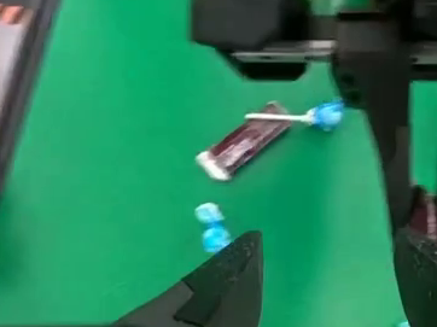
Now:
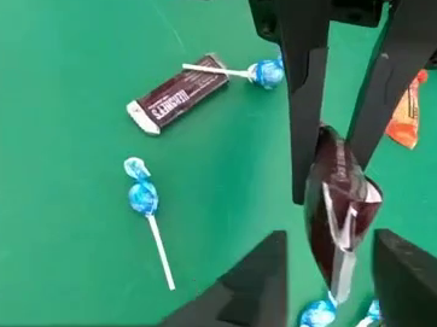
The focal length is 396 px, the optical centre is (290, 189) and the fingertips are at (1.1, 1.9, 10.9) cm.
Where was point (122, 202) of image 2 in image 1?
[197, 246]
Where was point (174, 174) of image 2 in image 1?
[244, 216]
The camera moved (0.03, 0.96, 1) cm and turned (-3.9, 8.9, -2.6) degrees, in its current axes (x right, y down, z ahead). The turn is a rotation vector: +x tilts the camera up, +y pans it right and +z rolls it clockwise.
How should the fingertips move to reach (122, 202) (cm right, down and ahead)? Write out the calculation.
In image 1: (197, 246)
Lens distortion: small
Corrected for the turn = (197, 246) rotated by (3.9, -8.9, 2.6) degrees = (128, 215)
Shift in y = 215 - 202 = 13 px
Pixels from centre = 215 - 189 = 26 px
Depth = (focal length × move down - pixels from centre × move ahead) / shift = (396 × 0.96 - 26 × 1) / 13 = (380.16 - 26) / 13 = 354.16 / 13 = 27.2 cm
Right of the camera = (x - centre x) × depth / focal length = (122 - 290) × 27.2 / 396 = -11.5 cm
Down from the camera = (y - centre y) × depth / focal length = (202 - 189) × 27.2 / 396 = 0.9 cm
Offset = (right, down, depth) - fingertips = (-11.5, 0.9, 27.2) - (1.1, 1.9, 10.9) = (-12.6, -1.0, 16.3) cm
Between the fingers? no
